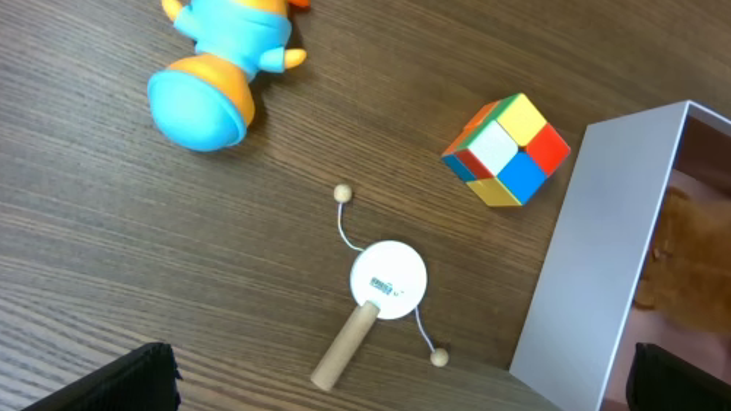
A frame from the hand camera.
[request] If this picture were rotated 180 degrees, would the short wooden handle end up to the left or right of the brown plush?
[reply] Right.
[request] If someone blew on the brown plush from the side facing away from the middle of the photo, which way would it drift in the image, right or left?
[reply] Left.
